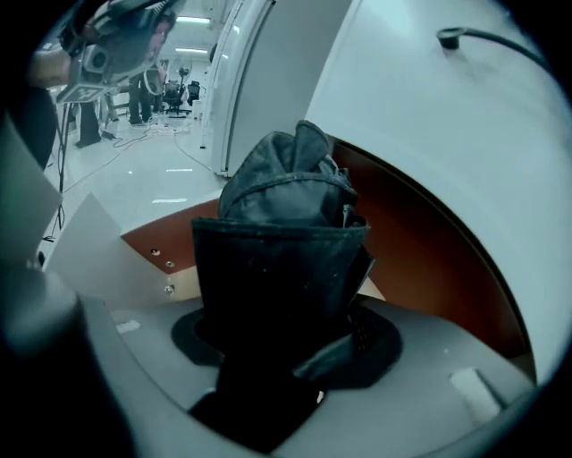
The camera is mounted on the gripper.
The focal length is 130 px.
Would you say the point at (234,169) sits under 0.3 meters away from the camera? no
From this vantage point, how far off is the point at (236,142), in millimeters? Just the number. 406
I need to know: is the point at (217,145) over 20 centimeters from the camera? yes
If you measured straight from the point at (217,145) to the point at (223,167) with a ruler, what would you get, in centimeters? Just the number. 8.6
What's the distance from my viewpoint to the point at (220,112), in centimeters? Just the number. 31.1
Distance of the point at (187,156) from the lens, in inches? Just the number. 24.8
